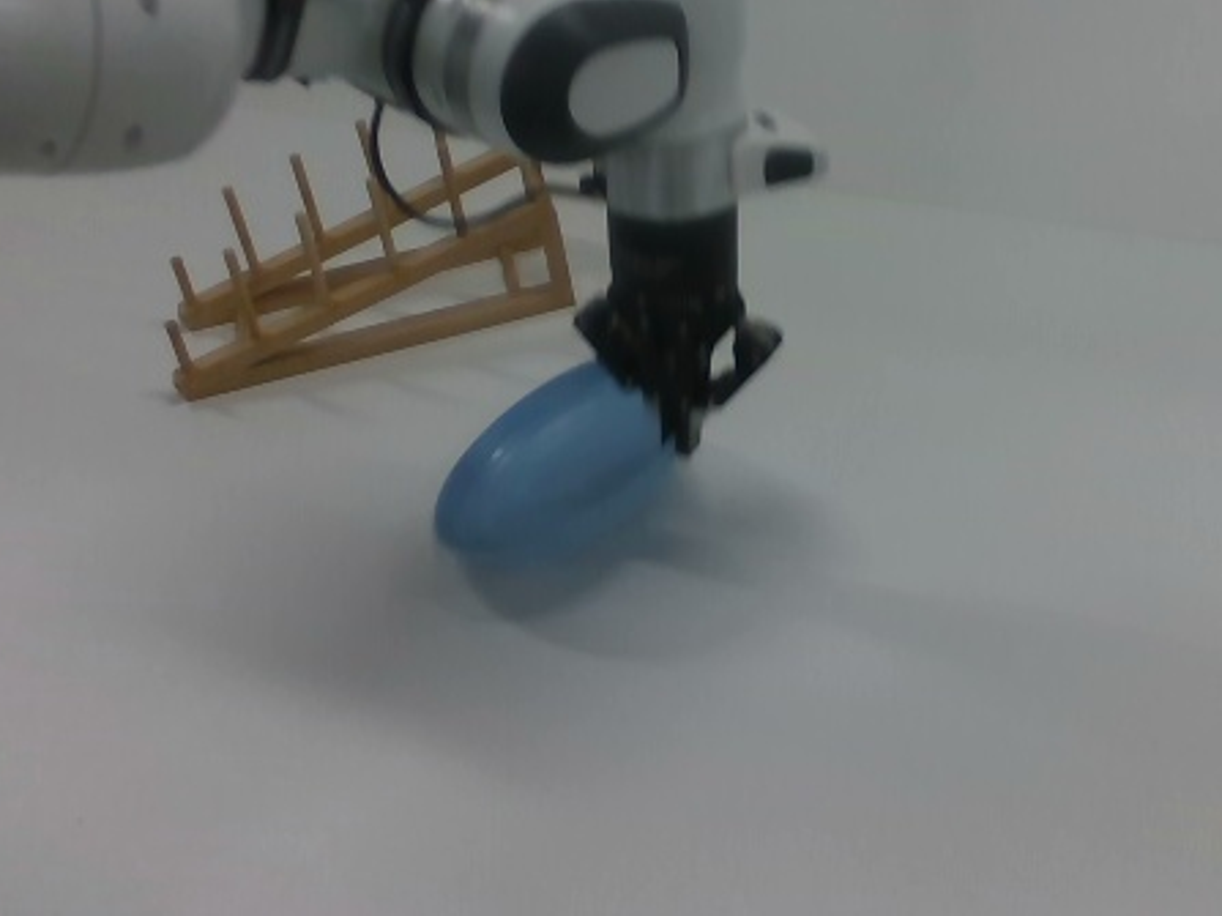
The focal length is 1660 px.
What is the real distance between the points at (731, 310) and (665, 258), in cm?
5.7
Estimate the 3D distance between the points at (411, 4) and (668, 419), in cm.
30.8
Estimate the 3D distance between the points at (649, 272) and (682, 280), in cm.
1.9
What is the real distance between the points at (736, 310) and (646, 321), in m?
0.05
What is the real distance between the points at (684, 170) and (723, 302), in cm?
9.6
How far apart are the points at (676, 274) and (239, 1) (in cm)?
32.3
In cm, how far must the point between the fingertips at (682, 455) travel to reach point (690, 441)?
2.0
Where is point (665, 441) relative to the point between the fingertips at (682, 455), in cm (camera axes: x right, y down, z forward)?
-1.0, -1.0, -1.4
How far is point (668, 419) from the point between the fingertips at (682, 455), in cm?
3.4
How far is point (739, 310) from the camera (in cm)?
96.5
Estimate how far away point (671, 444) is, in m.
1.01
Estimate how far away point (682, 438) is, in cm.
100.3
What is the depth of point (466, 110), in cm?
81.6
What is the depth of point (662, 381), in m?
0.99
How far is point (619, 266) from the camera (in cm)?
93.7
